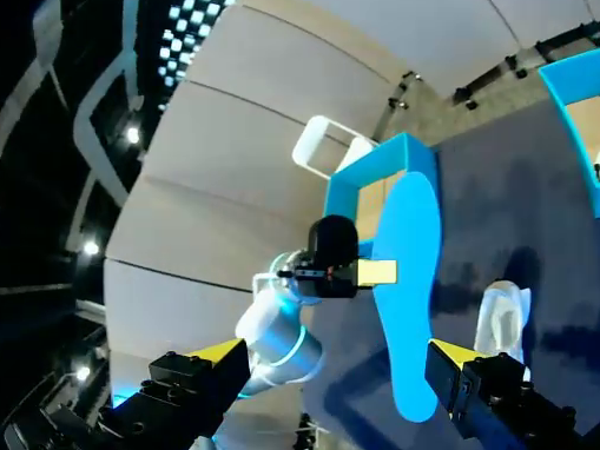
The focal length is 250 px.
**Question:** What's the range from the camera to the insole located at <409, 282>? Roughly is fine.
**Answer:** 0.2m

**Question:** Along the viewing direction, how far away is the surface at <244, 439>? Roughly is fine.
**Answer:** 1.5m

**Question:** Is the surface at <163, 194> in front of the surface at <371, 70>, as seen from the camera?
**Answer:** Yes

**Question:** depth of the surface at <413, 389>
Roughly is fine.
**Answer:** 0.2m

